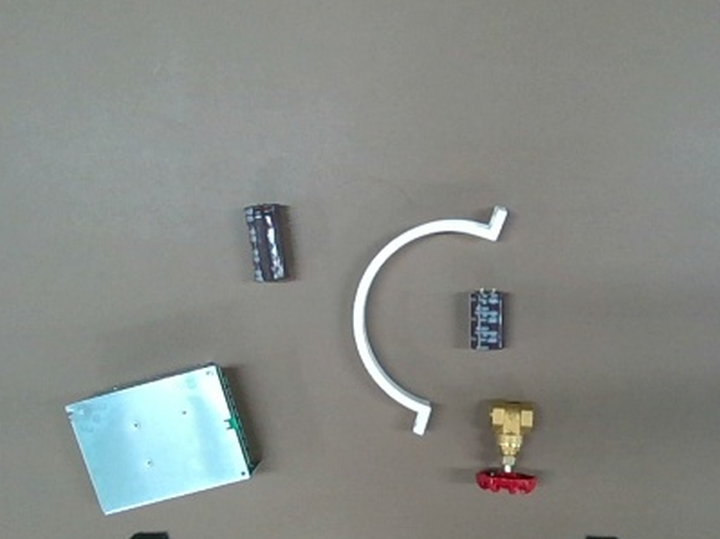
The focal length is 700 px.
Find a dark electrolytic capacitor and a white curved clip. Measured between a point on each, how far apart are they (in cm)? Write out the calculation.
Dark electrolytic capacitor: at (264, 217), depth ≈ 56.2 cm
White curved clip: at (448, 226), depth ≈ 56.2 cm
Difference across the image ≈ 14.8 cm
Depth difference = 56.2 - 56.2 = 0.0 cm
Total distance = √(difference across the image² + depth difference²) = √(14.8² + 0.0²) = 14.8 cm
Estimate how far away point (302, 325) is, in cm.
59.7
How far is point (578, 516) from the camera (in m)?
0.617
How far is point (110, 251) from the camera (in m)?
0.589
